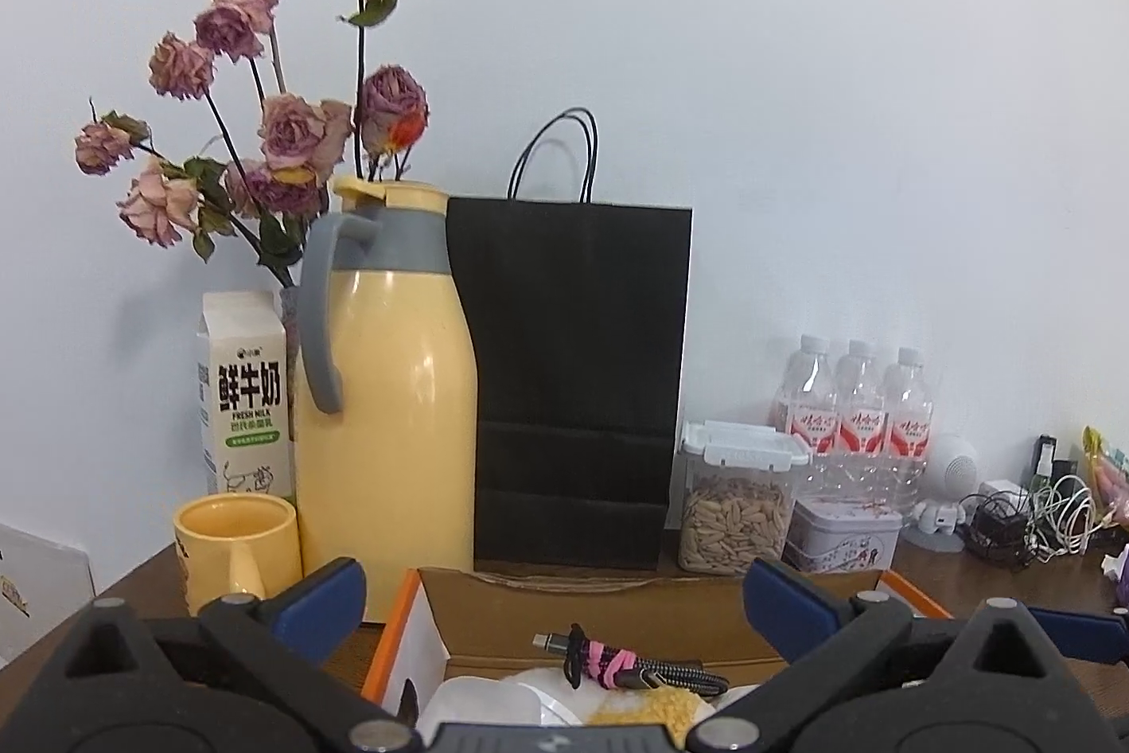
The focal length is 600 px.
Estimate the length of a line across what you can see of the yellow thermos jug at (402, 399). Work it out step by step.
Real size: about 13.0 cm
Edge pixels: (294, 399), (476, 399)
Apparent size = 476 - 294 = 182 px
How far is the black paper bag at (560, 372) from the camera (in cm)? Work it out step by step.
Real size: about 32.3 cm
Edge pixels: (549, 562), (570, 204)
Apparent size = sqrt((570 - 549)^2 + (562 - 204)^2) = 359 px
Depth = focal length * real size / apparent size = 600 * 32.3 / 359 = 54.0 cm
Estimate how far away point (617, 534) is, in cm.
53.2
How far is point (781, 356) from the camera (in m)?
0.617
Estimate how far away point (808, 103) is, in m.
0.563
